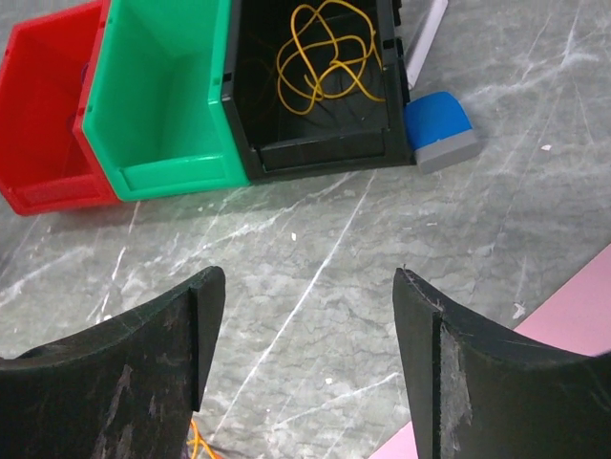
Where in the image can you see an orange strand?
(196,442)

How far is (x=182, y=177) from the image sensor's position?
331 mm

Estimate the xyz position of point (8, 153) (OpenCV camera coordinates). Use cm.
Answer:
(-27.1, -6.9, 38.5)

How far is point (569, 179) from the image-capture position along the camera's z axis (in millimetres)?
267

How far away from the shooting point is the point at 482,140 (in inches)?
11.64

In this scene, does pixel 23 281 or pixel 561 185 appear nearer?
pixel 561 185

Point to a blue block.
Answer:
[441, 129]

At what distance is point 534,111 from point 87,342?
0.312 metres

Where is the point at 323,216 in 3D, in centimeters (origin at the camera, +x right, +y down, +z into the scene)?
(1.4, -1.0, 32.1)

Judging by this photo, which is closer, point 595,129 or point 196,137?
point 595,129

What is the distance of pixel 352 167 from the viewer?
30.2cm

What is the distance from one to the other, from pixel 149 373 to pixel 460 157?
260 mm

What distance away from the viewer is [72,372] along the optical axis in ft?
0.204

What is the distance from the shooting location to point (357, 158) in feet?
0.958

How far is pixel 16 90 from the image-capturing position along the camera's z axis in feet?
1.309

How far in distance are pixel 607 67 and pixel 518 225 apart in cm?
13.3

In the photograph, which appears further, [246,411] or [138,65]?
[138,65]

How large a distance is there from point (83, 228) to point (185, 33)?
210 millimetres

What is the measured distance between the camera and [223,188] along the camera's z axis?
1.184ft

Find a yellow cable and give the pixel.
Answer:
(352, 62)
